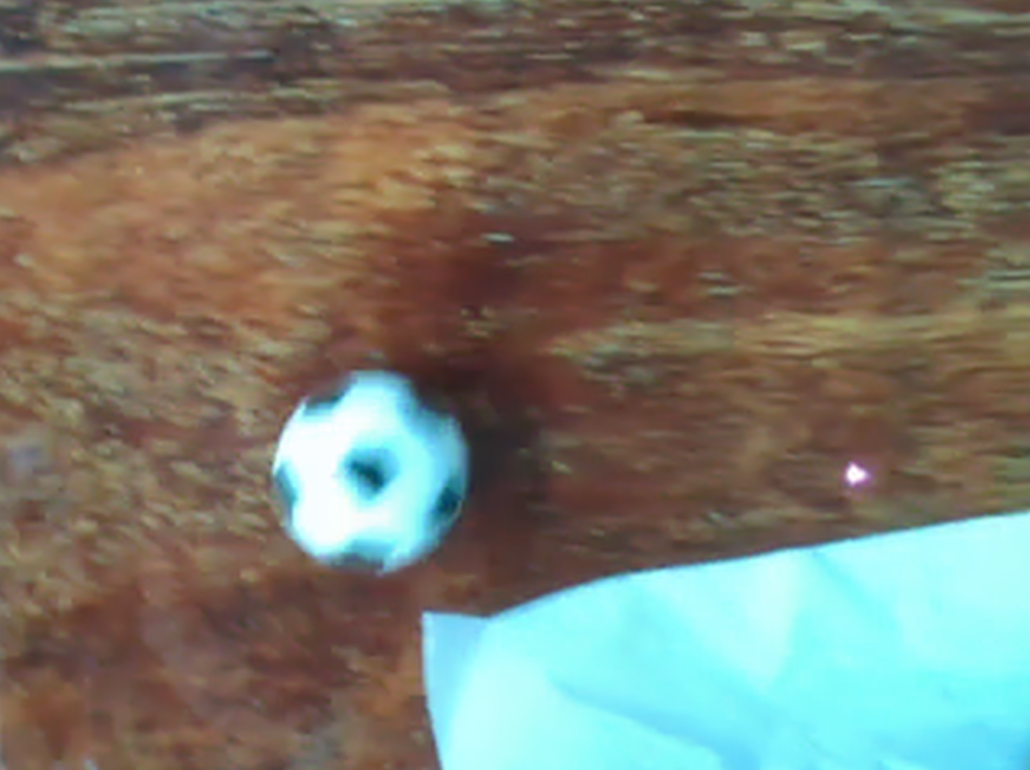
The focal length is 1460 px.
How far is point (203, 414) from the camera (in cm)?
28.7
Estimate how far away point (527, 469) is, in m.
0.292
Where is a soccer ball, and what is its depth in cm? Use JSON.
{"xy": [372, 456], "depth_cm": 26.6}
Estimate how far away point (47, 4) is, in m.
0.282
